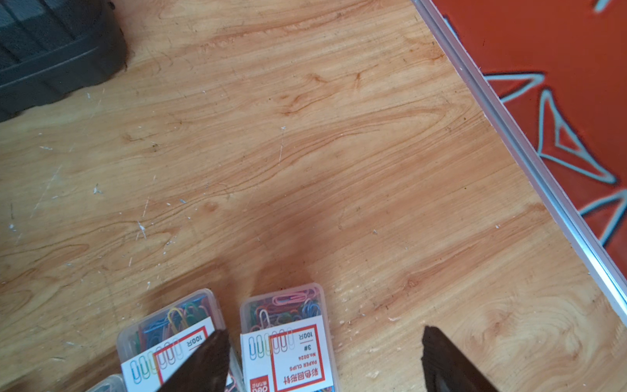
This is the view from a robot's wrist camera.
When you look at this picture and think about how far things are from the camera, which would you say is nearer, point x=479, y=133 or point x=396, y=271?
point x=396, y=271
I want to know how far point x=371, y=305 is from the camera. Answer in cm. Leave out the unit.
18.7
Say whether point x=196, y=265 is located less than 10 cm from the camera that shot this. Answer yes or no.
no
